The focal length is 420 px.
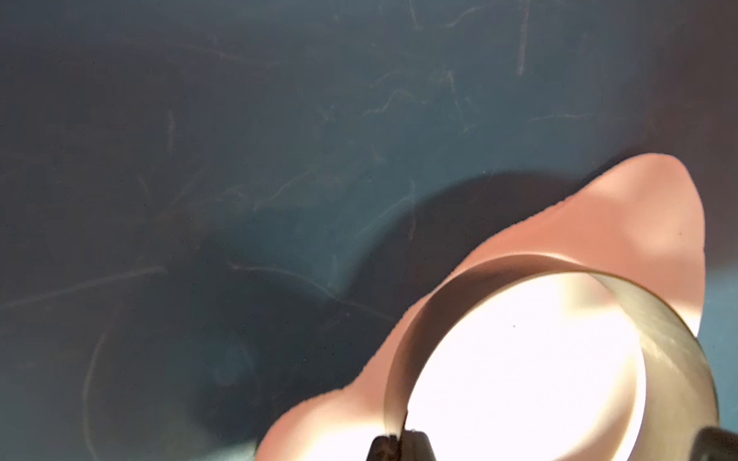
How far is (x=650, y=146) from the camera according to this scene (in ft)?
0.430

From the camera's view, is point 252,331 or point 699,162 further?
point 699,162

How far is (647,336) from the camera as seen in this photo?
12.6 centimetres

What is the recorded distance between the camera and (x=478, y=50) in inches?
4.60

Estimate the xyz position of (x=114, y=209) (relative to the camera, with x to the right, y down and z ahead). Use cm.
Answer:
(-6.0, -0.5, 10.5)

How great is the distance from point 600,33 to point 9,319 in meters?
0.173

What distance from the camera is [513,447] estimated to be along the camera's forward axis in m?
0.127

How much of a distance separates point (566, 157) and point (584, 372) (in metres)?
0.063

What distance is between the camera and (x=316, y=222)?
4.47 inches

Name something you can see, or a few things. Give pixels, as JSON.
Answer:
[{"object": "metal ring cutter", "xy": [675, 382]}]

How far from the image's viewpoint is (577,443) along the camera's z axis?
0.423 ft

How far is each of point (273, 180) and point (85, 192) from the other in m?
0.042

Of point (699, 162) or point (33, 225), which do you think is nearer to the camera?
point (33, 225)

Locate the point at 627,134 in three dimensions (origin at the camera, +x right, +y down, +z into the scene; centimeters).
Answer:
(8.4, -2.9, 12.9)

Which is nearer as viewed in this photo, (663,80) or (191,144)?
(191,144)

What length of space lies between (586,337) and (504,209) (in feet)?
0.148

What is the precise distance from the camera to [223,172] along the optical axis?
0.354ft

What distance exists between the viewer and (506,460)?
0.127 m
